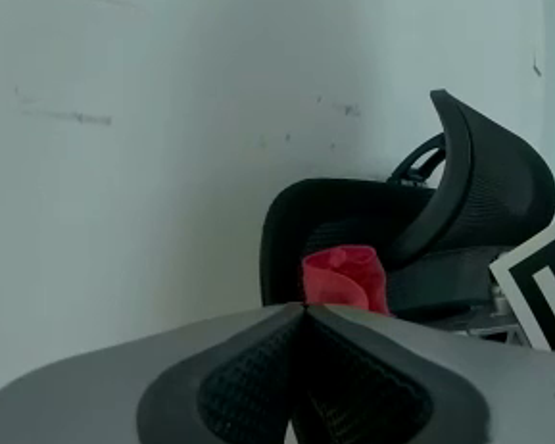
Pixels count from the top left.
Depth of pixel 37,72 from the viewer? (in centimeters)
17.4
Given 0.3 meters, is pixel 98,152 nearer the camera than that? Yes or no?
yes
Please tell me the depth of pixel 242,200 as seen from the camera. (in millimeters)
285
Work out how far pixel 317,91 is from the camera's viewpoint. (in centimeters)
29.3
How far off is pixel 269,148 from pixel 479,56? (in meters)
0.502
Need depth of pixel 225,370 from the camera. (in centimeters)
7.6
